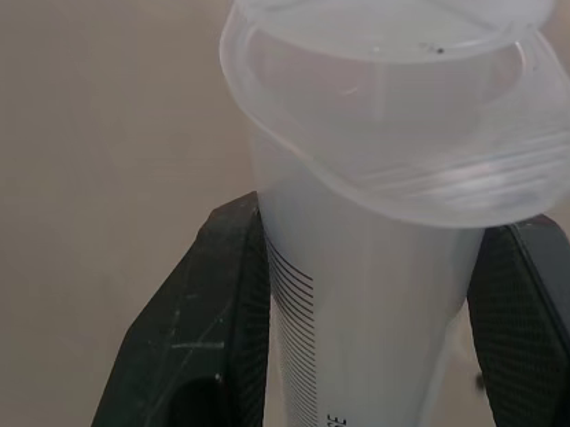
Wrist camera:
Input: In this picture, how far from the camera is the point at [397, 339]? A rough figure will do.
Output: 8cm.
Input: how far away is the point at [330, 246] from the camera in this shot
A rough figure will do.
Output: 7cm.
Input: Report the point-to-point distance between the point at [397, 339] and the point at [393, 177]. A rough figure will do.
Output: 3cm.
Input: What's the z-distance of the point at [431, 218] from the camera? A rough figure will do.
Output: 6cm.
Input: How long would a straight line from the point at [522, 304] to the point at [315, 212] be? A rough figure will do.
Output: 3cm.
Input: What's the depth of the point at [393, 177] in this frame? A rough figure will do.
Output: 7cm.
